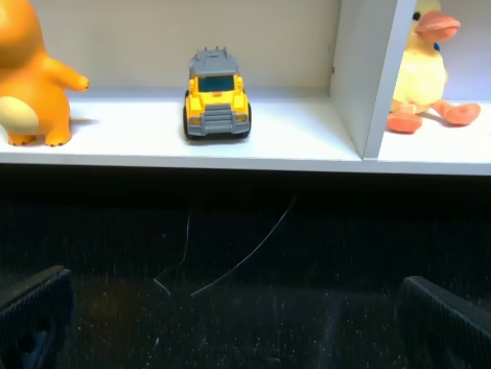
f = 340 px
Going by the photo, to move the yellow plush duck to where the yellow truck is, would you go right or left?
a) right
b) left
b) left
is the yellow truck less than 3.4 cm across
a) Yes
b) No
b) No
